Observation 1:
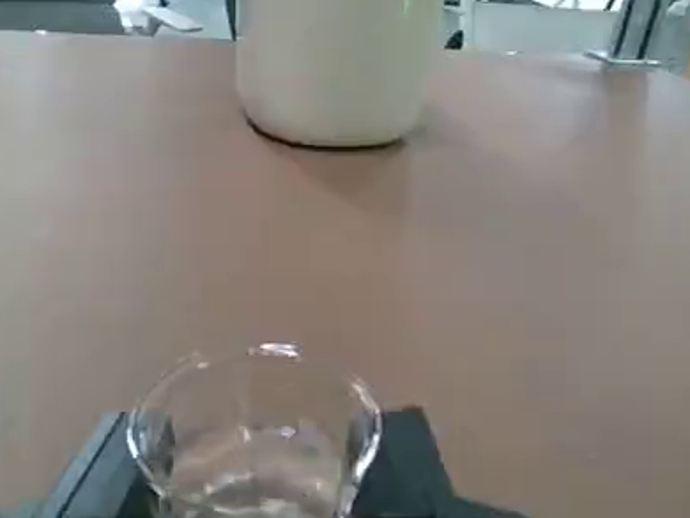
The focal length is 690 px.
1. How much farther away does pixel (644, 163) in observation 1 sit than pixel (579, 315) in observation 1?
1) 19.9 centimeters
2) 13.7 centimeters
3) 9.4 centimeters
1
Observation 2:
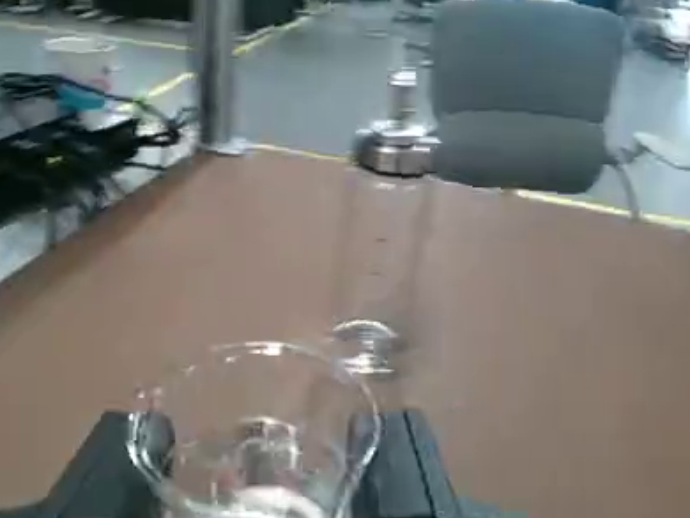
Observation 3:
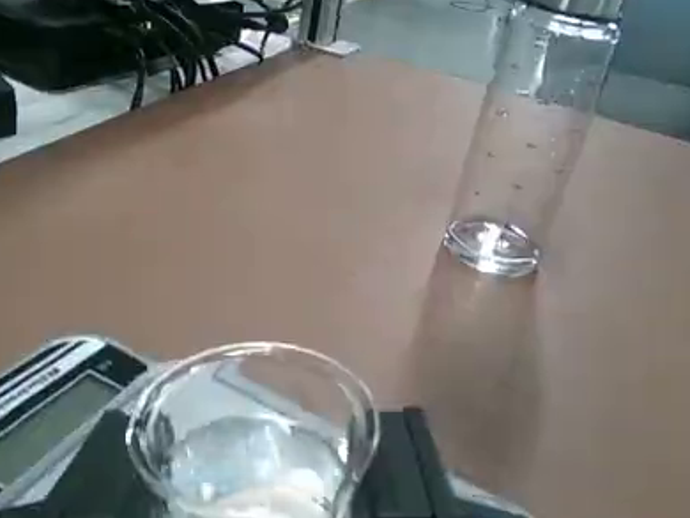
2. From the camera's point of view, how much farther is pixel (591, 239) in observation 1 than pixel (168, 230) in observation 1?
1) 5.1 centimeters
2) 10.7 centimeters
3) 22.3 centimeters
1
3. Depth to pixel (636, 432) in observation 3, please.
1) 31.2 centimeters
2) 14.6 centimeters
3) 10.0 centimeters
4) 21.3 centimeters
1
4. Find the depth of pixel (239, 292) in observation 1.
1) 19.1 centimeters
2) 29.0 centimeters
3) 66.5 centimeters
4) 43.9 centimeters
2
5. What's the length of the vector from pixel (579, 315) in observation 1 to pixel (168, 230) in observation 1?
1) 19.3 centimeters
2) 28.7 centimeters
1
